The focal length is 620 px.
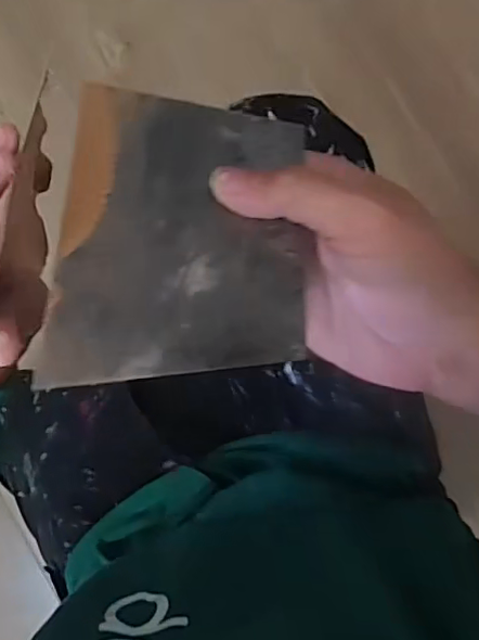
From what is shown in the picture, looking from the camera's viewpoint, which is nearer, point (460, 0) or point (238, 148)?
point (238, 148)

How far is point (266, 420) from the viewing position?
576 millimetres

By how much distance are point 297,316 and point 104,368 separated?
0.247ft

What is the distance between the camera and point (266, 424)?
57.8 centimetres

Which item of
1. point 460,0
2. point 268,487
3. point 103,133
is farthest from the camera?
point 460,0

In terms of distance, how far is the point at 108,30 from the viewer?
3.066 feet

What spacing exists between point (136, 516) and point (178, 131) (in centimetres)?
45.8

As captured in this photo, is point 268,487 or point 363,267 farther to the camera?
point 268,487

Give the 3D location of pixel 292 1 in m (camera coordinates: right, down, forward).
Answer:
(0.075, -0.465, 0.930)

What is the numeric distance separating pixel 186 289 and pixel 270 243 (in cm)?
4.0

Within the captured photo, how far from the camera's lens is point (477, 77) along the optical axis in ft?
3.097

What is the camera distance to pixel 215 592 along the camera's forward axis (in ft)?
1.502

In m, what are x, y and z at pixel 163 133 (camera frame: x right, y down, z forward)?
(-0.034, -0.081, 0.273)

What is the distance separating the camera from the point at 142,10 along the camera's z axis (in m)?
0.937

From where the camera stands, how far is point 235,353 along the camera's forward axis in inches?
9.25

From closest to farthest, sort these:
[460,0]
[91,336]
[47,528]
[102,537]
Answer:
[91,336], [102,537], [47,528], [460,0]

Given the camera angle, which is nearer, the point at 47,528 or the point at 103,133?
the point at 103,133

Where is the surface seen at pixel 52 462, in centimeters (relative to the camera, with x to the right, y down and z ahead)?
(-21.9, 16.7, 70.8)

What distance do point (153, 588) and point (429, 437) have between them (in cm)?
27.9

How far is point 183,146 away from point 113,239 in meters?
0.055

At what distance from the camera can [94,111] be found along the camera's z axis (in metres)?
0.273

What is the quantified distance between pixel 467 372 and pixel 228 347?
0.106 meters

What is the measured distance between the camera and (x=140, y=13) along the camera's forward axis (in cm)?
93.7
